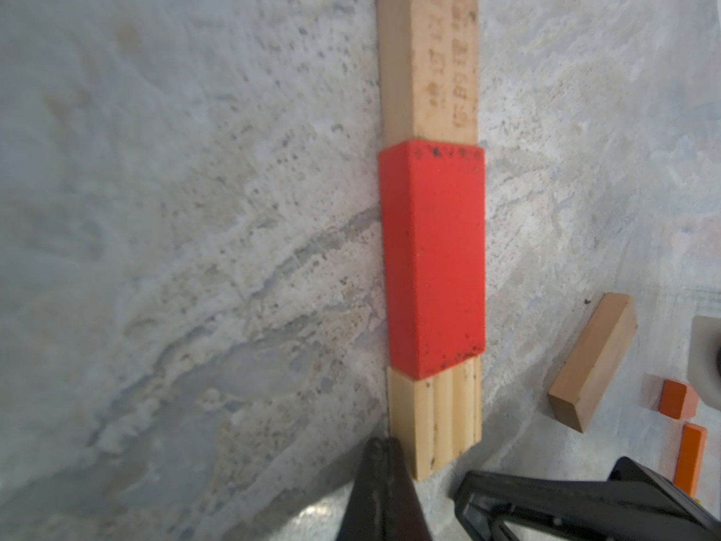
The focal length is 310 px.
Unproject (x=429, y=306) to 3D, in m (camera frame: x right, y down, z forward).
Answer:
(0.019, 0.009, 0.080)

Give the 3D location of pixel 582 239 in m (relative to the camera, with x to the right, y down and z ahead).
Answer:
(0.115, -0.015, 0.149)

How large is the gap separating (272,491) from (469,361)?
2.49 inches

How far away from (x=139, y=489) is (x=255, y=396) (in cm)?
2.6

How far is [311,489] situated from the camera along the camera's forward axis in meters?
0.09

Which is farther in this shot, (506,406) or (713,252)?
(713,252)

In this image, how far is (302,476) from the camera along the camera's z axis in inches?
3.29

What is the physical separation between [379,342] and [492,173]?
7.1cm

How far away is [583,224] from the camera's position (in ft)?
0.49

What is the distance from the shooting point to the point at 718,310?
0.34 metres

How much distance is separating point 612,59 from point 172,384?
0.22 m

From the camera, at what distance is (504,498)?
10.4 cm

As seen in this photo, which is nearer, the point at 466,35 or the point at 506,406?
the point at 466,35

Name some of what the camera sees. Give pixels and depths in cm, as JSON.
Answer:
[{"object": "long wood bar", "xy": [429, 69], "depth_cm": 7.3}, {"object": "red block", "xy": [432, 259], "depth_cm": 7.9}, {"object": "ridged block", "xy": [440, 415], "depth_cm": 8.7}, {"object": "loose wood block", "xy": [591, 362], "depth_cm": 14.4}]

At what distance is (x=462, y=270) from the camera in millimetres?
85

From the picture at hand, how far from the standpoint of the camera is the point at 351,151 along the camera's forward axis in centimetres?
8.1

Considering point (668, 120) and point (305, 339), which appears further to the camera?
point (668, 120)

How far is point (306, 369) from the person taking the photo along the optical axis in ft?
0.27
